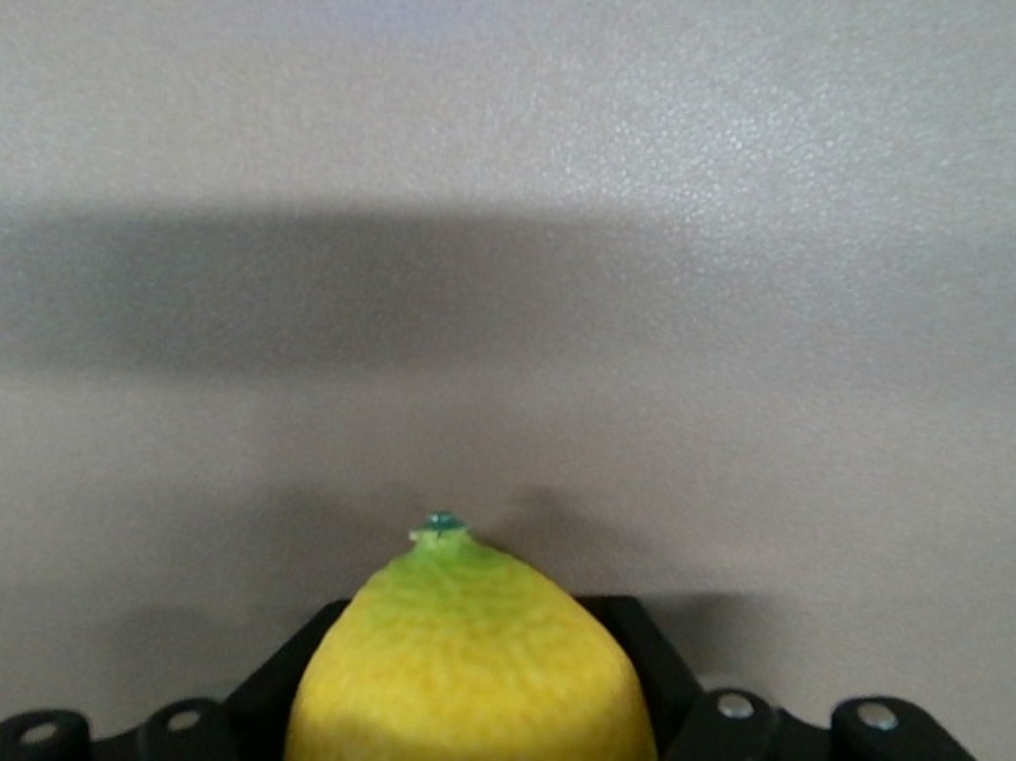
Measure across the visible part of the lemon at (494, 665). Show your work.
Real span ≈ 4.9 cm
Edges: (310, 665), (629, 665)
Apparent span = 629 - 310 = 319 px
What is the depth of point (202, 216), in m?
0.134
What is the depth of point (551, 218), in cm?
13.4
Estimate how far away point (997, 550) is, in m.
0.146
